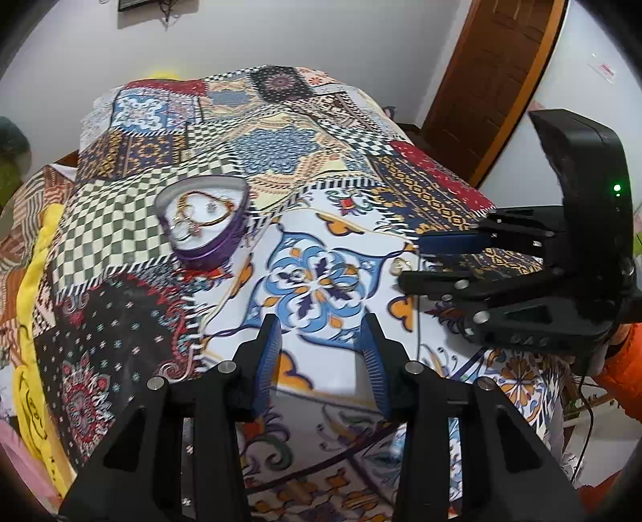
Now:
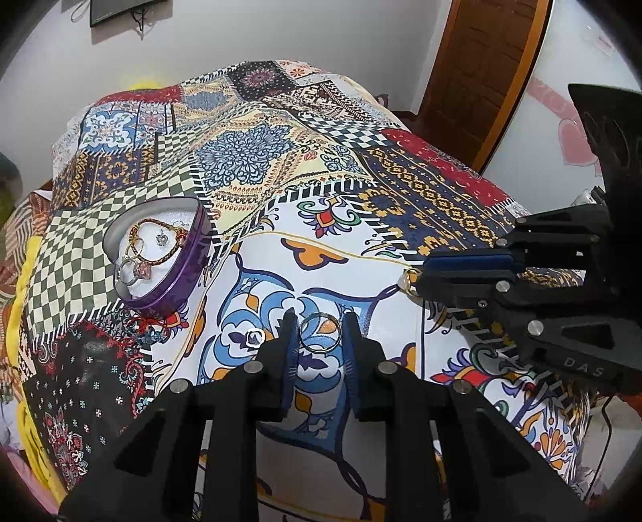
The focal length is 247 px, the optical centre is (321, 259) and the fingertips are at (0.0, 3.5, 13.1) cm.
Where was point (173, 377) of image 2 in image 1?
[219, 313]
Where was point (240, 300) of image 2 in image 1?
[286, 252]
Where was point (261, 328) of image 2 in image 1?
[303, 267]
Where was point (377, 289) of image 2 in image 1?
[385, 252]
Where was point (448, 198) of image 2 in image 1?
[440, 200]
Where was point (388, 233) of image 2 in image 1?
[393, 218]
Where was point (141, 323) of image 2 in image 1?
[186, 275]
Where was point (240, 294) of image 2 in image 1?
[286, 247]
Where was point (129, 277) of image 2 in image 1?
[180, 234]
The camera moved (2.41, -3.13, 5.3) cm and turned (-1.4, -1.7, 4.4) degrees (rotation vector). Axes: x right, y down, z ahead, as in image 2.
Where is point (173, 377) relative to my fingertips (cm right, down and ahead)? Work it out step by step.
Match in image 1: (219, 313)
Lens distortion: too large to triangulate
Depth by eye: about 11.9 cm
Right of the camera: about -9.2 cm
Down from the camera: about 7.3 cm
From the fingertips = (right, down, depth) - fingertips = (-9.2, 7.3, 11.9) - (0.0, 3.5, 13.1) = (-9.2, 3.8, -1.2) cm
Between the fingers? no
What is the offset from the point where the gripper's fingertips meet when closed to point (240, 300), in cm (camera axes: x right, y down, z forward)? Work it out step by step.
Match in image 1: (286, 252)
Lens distortion: small
With the camera's turn undone = (286, 252) rotated by (1.4, 1.7, -4.4) degrees = (293, 248)
Shift in x = 293 - 240 = 53 px
Pixels from centre = 293 - 321 = -28 px
Depth = (focal length * move right - pixels from centre * move ahead) / shift = (247 * 2.41 - (-28) * 5.3) / 53 = (595.27 - (-148.4)) / 53 = 743.67 / 53 = 14.0 cm
Right of the camera: about -4.8 cm
Down from the camera: about 2.5 cm
From the fingertips = (right, down, depth) - fingertips = (-4.8, 2.5, 14.0) - (0.0, 3.5, 13.1) = (-4.8, -1.0, 0.9) cm
Between the fingers? maybe
